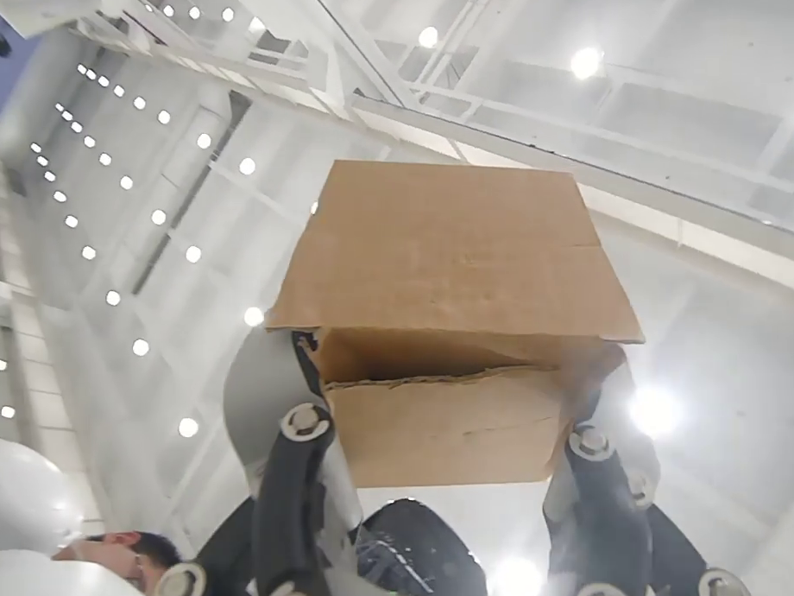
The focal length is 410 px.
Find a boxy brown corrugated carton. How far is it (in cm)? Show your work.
Pixel: (466, 304)
Edges: (267, 320), (641, 334)
Span in pixels = sqrt((641 - 267)^2 + (334 - 320)^2) = 374 px
True span ≈ 8.6 cm
Depth = focal length * true span / span in pixels = 410 * 8.6 / 374 = 9.4 cm
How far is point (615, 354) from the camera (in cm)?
10.0
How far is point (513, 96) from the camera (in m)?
5.64
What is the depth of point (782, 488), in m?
3.77
